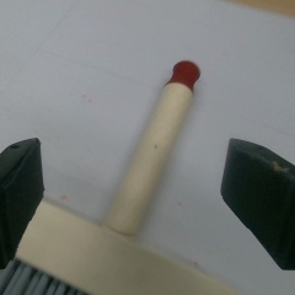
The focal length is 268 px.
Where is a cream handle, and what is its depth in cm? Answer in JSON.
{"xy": [151, 152], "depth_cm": 17.8}
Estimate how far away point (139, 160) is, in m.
0.18
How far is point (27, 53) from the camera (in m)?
0.22
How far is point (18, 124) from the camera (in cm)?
19.0
